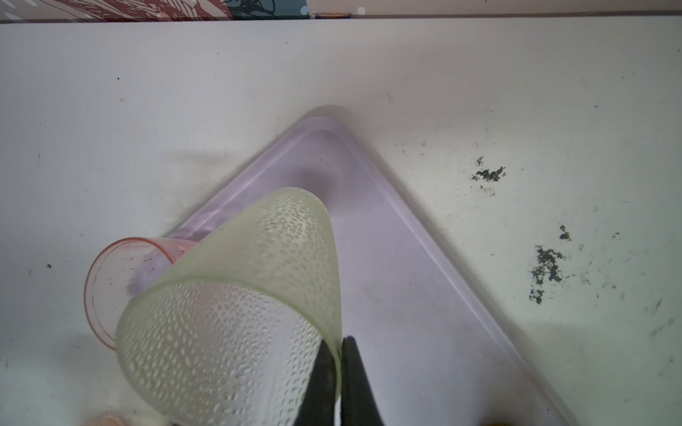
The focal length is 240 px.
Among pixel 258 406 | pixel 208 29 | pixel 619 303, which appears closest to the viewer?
pixel 258 406

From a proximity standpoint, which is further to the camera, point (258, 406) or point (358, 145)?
point (358, 145)

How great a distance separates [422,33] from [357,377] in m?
0.274

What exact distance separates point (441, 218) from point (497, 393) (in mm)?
149

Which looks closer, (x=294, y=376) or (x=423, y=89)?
(x=294, y=376)

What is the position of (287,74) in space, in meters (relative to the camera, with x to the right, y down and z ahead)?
(-0.054, -0.131, 0.245)

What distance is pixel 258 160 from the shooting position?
0.783 ft

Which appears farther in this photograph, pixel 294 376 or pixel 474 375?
pixel 474 375

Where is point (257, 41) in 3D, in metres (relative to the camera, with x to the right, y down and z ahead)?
(-0.087, -0.166, 0.250)

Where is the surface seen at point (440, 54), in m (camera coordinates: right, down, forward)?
(0.095, -0.142, 0.232)

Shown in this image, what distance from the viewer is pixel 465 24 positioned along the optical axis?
0.760 ft

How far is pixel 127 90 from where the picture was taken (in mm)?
261

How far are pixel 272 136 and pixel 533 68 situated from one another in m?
0.252

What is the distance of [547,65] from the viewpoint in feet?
0.732

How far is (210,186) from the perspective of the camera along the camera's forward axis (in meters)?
0.248

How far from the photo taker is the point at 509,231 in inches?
8.72

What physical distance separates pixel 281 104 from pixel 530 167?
0.241 m

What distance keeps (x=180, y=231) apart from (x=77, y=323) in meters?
0.152

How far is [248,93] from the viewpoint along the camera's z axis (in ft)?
0.814

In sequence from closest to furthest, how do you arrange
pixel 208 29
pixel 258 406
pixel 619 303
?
pixel 258 406
pixel 619 303
pixel 208 29

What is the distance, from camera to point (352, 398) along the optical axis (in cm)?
6.5

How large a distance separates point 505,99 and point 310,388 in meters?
0.266

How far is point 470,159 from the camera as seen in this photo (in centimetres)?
22.7
